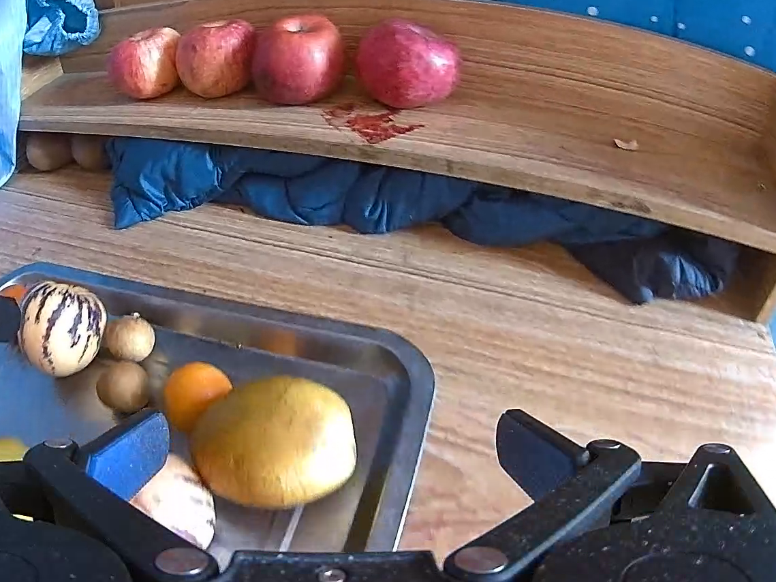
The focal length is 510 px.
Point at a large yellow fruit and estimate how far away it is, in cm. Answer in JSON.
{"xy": [276, 440], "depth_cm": 18.0}
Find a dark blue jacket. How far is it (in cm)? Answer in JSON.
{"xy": [327, 197], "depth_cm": 33.9}
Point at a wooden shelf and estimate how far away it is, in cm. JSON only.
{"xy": [565, 122], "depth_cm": 30.0}
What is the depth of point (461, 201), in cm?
31.3
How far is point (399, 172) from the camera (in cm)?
31.0
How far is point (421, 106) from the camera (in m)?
0.32
